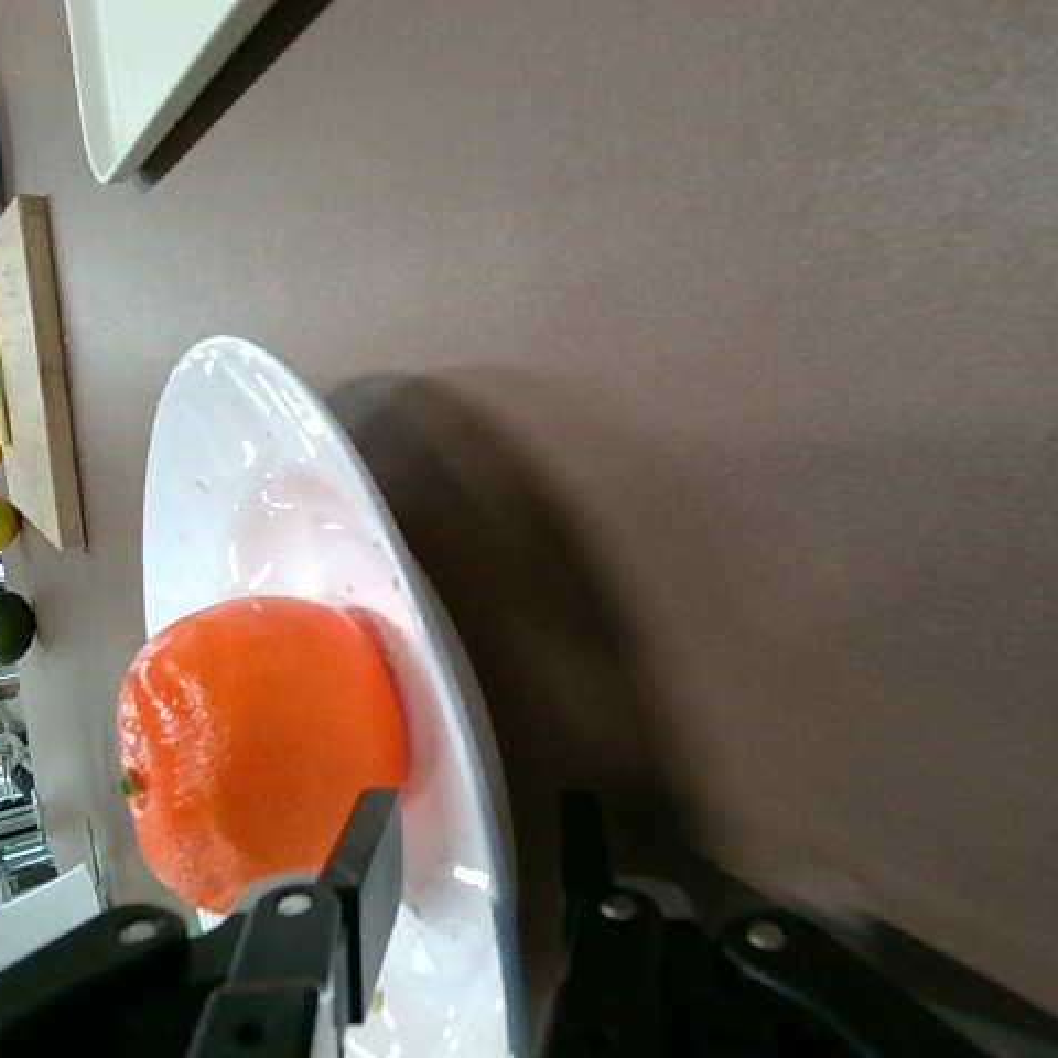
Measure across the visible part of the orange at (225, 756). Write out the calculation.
Physical span ~ 6.4 cm
Opposite edges: (125, 788), (403, 701)
Apparent span = sqrt((403 - 125)**2 + (788 - 701)**2) = 291 px
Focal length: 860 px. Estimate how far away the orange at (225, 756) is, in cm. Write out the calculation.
Distance from the camera = focal length * physical span / apparent span = 860 * 6.4 / 291 = 18.9 cm
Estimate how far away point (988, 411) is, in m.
0.096
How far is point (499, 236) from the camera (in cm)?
16.5
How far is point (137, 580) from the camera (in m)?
0.475
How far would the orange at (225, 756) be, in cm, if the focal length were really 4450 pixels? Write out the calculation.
Distance from the camera = focal length * physical span / apparent span = 4450 * 6.4 / 291 = 97.9 cm
